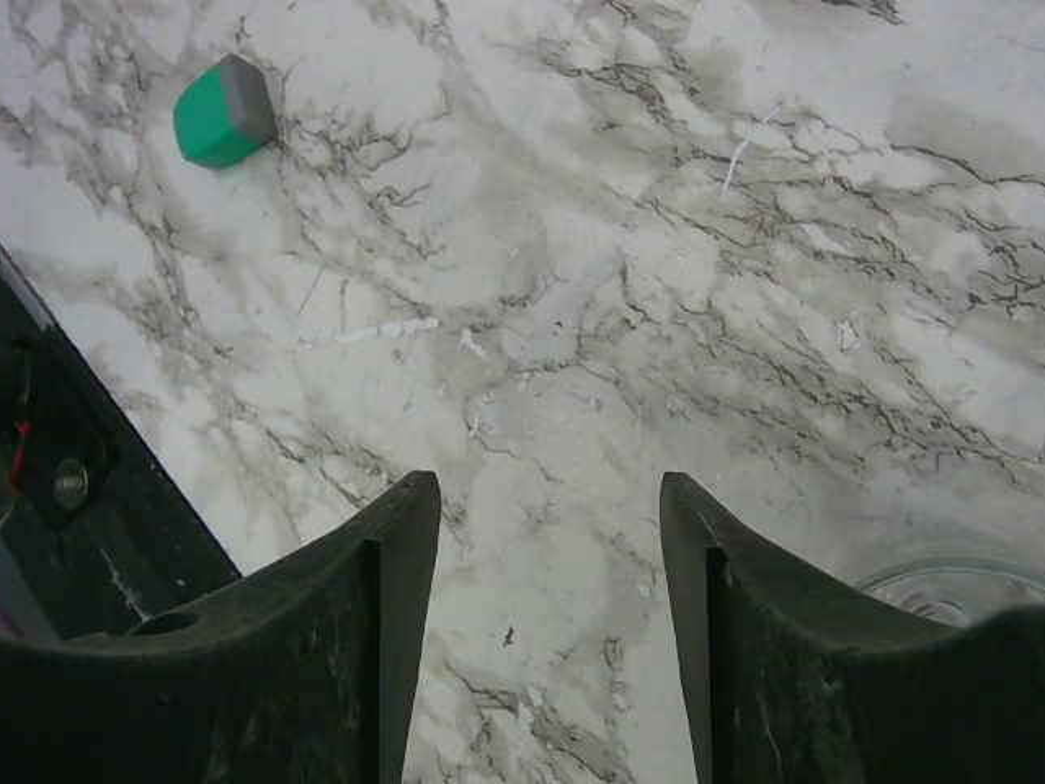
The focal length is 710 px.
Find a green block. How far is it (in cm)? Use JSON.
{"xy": [224, 111], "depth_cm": 36.0}
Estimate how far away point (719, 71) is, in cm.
28.2
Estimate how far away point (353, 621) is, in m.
0.09
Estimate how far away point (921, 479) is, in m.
0.24
